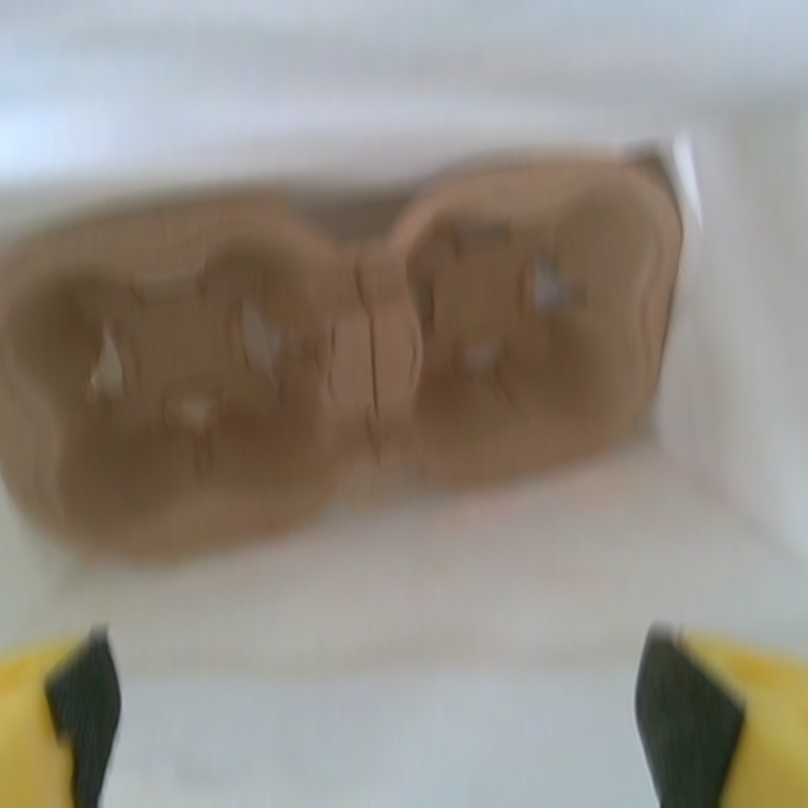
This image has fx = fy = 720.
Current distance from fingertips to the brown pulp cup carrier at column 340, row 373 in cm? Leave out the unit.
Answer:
13.0
